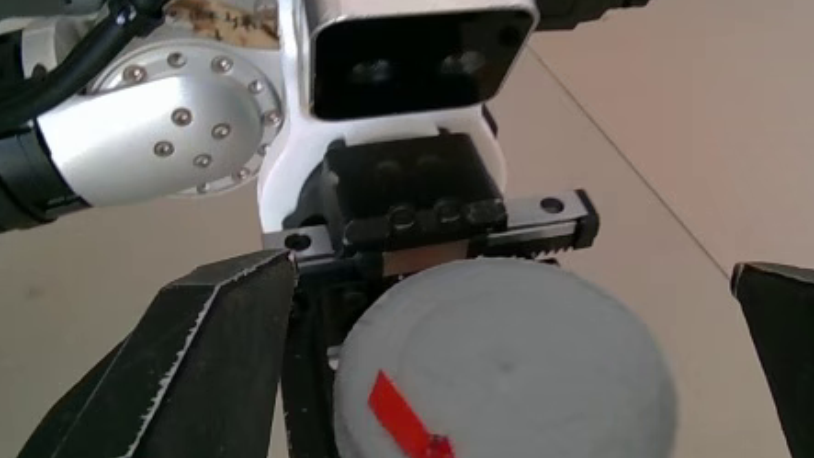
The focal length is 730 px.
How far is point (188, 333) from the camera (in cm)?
6.9
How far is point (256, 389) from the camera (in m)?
0.083
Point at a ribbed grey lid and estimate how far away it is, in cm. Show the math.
Position in the image: (500, 409)
Opposite edges: (337, 446), (673, 446)
Apparent size = 673 − 337 = 336 px
Actual size ≈ 4.5 cm
Distance = focal length × actual size ÷ apparent size = 730 × 4.5 ÷ 336 = 9.8 cm
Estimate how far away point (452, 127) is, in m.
0.171
